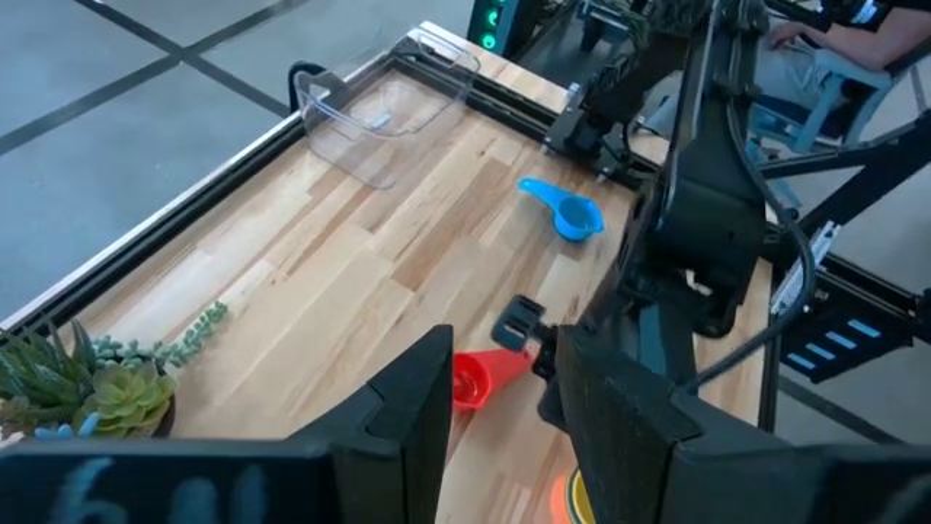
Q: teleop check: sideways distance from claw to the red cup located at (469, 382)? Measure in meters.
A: 0.011 m left.
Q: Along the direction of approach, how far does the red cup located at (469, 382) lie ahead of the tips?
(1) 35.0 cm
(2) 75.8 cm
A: 1
